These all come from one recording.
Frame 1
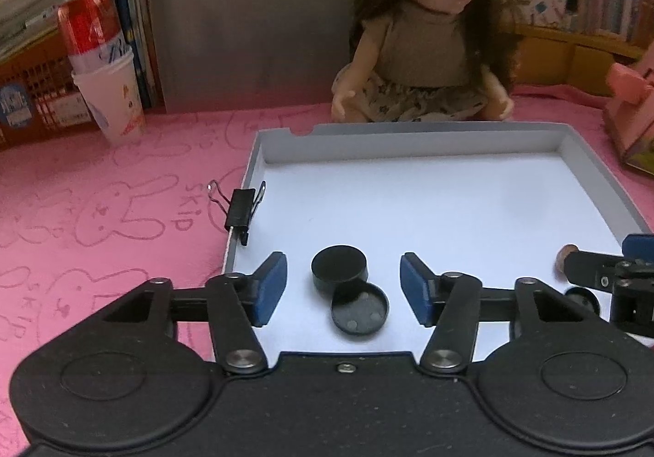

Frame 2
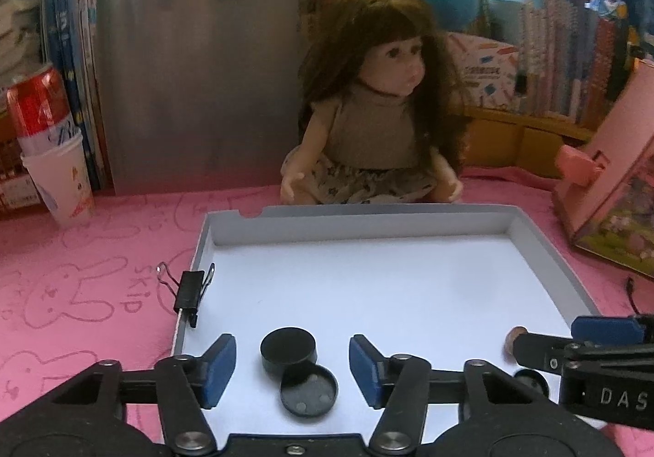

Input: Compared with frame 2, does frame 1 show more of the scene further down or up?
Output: Down
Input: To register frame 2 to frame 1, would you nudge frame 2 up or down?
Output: Up
